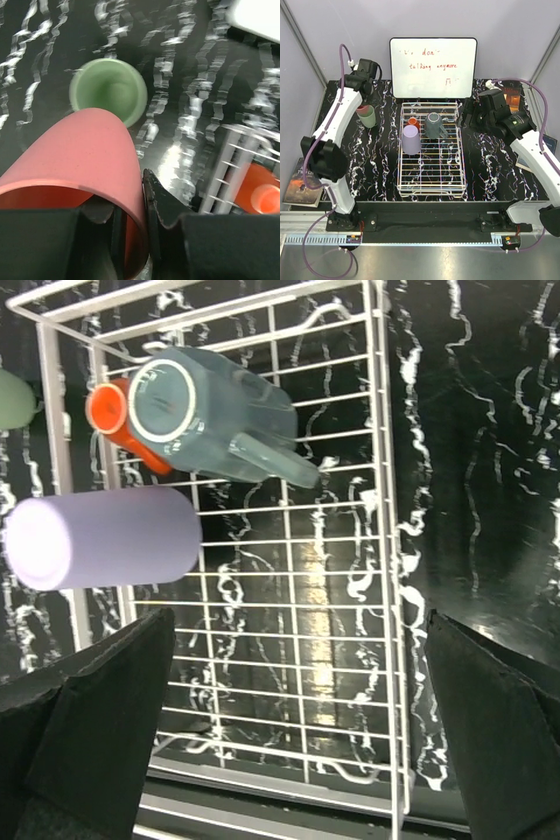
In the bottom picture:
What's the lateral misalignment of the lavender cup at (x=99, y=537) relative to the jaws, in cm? 13.2 cm left
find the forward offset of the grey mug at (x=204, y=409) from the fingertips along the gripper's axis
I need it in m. roughly 0.154 m
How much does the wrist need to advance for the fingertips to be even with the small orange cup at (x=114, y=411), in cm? roughly 23.4 cm
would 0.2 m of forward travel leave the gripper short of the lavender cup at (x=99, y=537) no
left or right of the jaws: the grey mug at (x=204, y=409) left
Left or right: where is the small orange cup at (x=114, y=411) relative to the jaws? left
